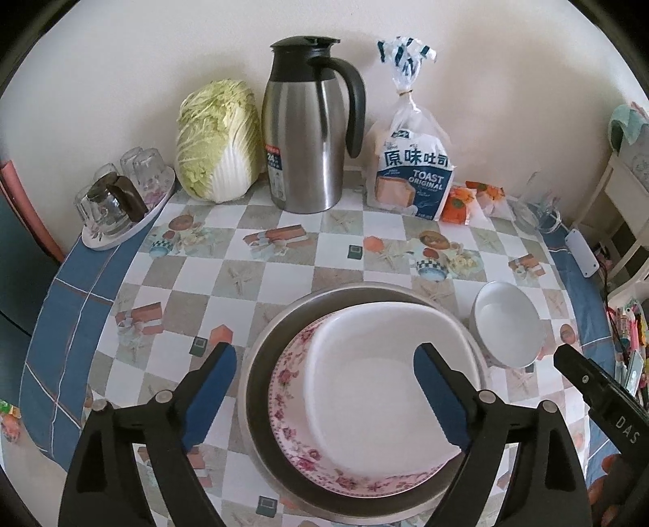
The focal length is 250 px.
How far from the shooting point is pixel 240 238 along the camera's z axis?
36.5 centimetres

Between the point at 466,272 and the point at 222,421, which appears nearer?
the point at 222,421

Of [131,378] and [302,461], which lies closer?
[302,461]

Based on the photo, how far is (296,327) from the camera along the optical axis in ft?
0.759

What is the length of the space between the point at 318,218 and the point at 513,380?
0.380 meters

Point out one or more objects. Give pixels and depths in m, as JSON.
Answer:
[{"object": "floral plate", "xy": [292, 426], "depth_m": 0.183}, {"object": "metal pan", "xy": [264, 390], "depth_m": 0.192}, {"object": "white dish", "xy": [381, 376], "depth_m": 0.163}, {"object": "counter", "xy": [194, 284], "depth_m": 0.317}, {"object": "cabbage", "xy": [218, 140], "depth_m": 0.290}, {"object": "steel thermos jug", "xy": [311, 125], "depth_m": 0.286}]

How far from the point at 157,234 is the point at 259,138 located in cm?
24.5

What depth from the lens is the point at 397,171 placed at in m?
0.332

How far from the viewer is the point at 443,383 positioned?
7.8 cm

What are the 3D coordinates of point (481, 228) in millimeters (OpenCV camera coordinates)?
(293, -93, 389)

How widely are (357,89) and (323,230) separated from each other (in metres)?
0.212

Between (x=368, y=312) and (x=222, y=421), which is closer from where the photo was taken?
(x=368, y=312)

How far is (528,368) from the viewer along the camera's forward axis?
0.799ft

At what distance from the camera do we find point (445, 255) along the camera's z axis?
350 mm

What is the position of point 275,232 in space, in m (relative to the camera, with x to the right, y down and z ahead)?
(-0.073, -0.070, 0.373)

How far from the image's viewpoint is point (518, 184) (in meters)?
0.434

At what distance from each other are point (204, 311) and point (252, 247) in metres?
0.118

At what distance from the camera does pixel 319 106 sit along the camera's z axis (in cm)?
26.9
